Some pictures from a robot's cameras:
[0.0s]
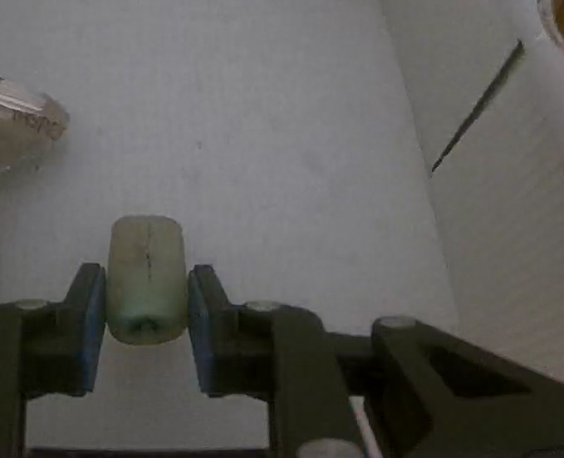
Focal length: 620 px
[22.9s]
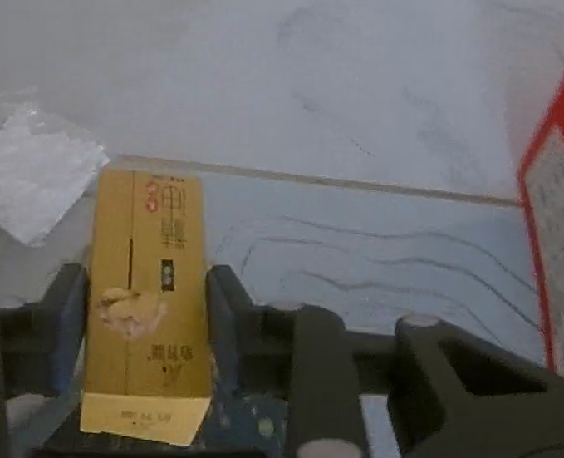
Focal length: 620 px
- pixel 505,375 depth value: 3.2 inches
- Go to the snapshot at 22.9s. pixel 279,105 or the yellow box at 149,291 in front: the yellow box at 149,291
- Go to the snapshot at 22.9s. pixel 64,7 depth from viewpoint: 12.2 inches
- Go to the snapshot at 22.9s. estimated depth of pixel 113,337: 5.0 inches
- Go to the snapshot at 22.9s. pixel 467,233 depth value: 10.2 inches
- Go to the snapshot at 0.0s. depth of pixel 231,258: 8.2 inches
